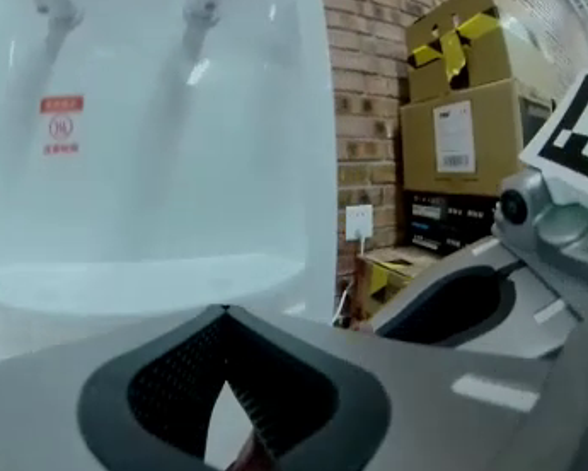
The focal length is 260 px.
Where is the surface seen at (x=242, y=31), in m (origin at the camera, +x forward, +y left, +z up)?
(0.161, 0.033, 0.161)

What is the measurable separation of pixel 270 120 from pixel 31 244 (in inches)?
8.23

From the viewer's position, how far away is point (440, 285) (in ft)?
0.49

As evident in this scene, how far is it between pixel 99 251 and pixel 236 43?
7.65 inches

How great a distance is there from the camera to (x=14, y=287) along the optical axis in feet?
0.34

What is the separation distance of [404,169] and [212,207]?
2.167 feet

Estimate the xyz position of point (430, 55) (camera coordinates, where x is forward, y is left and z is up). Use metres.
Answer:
(0.548, -0.375, 0.426)

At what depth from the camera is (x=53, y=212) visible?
0.13m

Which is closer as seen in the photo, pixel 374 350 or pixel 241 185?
pixel 374 350

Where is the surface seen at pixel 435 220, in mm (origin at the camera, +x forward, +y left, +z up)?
(677, -374, 27)

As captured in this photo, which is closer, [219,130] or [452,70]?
[219,130]

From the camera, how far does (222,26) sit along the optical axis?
0.503ft

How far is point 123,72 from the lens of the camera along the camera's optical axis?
131mm

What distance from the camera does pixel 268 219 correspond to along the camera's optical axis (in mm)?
201

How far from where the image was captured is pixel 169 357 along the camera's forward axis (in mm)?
72

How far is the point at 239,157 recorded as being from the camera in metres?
0.18

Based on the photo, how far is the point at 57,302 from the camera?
4.09 inches

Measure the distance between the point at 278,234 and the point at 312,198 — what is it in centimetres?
3.8

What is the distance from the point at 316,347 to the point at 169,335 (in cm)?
4.8

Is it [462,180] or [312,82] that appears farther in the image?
[462,180]

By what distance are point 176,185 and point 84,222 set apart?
0.245 feet
